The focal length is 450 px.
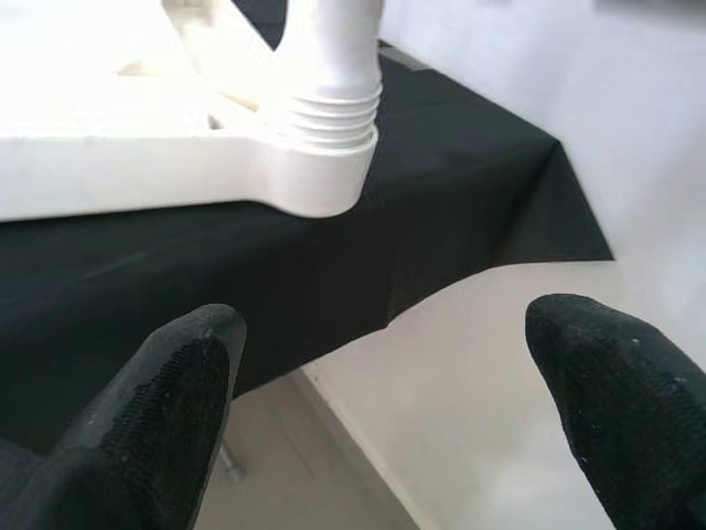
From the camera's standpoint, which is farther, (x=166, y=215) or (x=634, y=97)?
(x=634, y=97)

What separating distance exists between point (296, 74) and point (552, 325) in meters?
0.15

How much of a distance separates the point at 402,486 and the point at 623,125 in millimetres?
663

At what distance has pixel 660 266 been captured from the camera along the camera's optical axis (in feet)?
1.06

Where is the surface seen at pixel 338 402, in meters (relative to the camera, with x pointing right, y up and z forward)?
(-0.034, -0.248, 0.828)

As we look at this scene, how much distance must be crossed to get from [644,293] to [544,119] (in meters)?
0.15

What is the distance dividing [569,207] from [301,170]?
24.0 cm

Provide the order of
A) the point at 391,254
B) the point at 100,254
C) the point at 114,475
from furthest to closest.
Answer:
the point at 391,254 → the point at 100,254 → the point at 114,475

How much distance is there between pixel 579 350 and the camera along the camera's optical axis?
0.08 meters

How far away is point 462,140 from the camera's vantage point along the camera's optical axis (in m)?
0.34

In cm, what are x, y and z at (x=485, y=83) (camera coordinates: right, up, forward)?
(11.1, 15.8, 38.9)

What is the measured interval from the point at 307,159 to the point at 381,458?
69.7 centimetres

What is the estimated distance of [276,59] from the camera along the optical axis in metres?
0.20

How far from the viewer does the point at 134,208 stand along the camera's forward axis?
21.7 cm

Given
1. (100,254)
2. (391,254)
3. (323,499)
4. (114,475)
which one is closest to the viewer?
(114,475)

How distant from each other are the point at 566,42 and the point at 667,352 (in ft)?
1.09

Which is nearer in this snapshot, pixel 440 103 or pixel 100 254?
pixel 100 254

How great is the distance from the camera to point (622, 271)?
0.34 m

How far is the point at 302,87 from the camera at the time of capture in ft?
0.63

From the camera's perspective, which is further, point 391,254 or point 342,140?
point 391,254

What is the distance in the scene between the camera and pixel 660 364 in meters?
0.07

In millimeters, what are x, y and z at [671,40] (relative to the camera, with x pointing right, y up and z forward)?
(194, 140, 279)

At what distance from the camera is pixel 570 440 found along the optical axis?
0.276 feet
